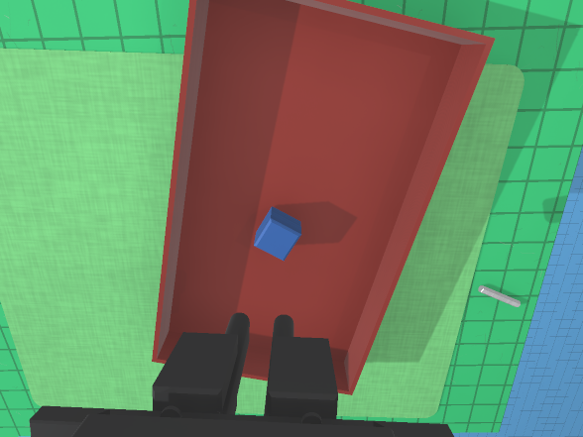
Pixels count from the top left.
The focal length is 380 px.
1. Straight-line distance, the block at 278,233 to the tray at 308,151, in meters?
Approximately 0.050m.
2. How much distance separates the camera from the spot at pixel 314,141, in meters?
Approximately 0.214m.
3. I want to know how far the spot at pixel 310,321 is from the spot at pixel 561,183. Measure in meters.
Approximately 0.179m.
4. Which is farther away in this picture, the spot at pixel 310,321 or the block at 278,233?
The spot at pixel 310,321.
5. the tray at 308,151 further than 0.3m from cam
No.
